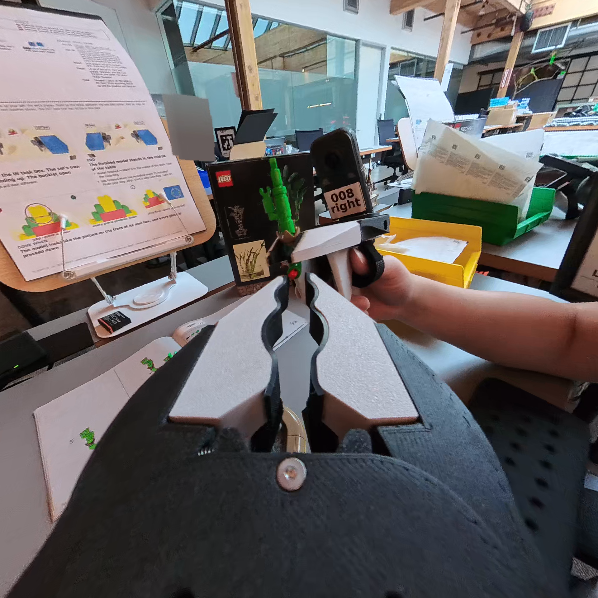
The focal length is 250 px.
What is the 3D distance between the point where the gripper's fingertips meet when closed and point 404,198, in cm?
102.5

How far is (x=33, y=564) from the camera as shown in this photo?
4.3 cm

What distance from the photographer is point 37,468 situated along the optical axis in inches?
11.30

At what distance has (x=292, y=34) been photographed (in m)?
4.180

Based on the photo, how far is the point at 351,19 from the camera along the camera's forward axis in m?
4.634

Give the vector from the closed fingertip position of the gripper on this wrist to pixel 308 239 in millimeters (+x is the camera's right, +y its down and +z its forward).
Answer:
(6, -21, -4)

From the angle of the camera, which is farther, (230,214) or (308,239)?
(230,214)

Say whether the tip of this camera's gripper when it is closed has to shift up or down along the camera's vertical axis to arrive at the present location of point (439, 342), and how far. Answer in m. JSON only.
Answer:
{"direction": "down", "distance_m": 0.084}

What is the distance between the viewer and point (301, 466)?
0.052 meters

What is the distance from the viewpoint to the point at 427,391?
7.0 cm

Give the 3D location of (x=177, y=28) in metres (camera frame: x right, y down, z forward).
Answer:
(-1.596, -3.563, 3.301)

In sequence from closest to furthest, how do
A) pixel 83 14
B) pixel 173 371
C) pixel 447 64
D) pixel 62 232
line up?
pixel 173 371 < pixel 62 232 < pixel 83 14 < pixel 447 64

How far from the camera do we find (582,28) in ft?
15.527

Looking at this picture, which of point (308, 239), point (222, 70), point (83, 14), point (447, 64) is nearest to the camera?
point (308, 239)

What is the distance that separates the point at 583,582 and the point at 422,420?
0.345 m

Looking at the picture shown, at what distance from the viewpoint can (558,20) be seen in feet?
15.628

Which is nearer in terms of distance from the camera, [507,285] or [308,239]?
[308,239]

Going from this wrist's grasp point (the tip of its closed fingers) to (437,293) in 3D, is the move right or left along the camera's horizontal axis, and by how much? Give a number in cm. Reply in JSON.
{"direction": "right", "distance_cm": 15.8}

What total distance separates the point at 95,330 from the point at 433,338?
62.2 centimetres

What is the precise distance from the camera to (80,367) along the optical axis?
41.4 centimetres

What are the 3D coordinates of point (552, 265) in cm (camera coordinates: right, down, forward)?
(54.6, -7.1, 54.0)

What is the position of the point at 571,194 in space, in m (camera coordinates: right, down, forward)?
(0.773, -0.296, 0.711)

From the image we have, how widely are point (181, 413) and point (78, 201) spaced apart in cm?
49.9

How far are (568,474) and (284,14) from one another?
5.825 m

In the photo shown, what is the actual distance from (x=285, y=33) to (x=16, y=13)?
17.775 ft

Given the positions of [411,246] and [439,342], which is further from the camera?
[411,246]

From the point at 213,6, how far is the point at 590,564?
520.4 cm
